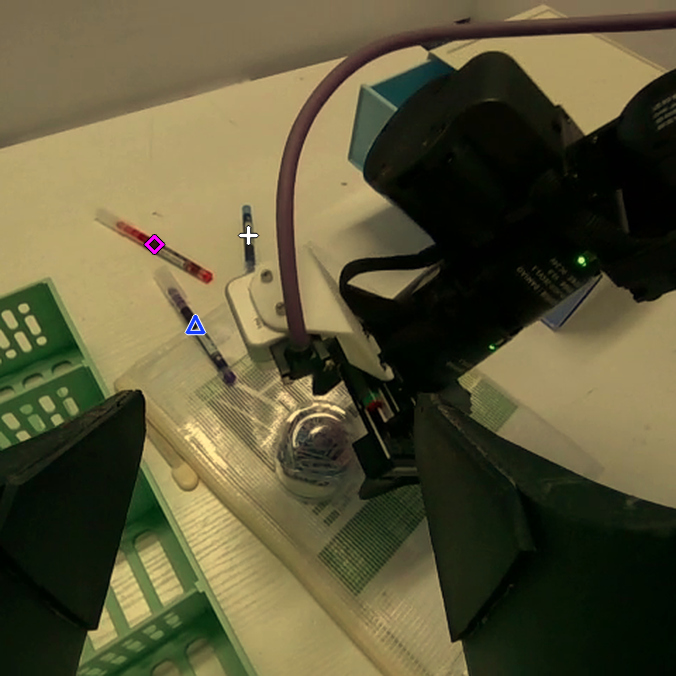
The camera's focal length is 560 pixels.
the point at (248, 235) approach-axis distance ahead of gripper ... 34.3 centimetres
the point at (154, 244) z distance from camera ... 53.0 centimetres
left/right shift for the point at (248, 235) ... Left 4.4 centimetres
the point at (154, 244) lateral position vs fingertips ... Left 13.4 centimetres
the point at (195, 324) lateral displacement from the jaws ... Left 8.4 centimetres
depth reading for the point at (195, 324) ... 47.7 centimetres
